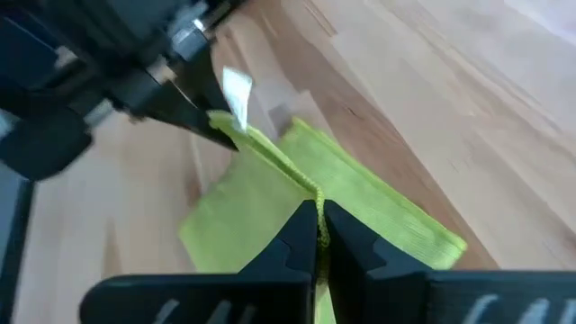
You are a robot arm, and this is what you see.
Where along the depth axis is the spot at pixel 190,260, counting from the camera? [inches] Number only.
9

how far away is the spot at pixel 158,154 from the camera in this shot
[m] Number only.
0.31

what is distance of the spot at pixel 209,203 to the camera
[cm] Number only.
26

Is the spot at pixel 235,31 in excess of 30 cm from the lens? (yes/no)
yes

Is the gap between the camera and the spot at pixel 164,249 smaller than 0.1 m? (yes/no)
no

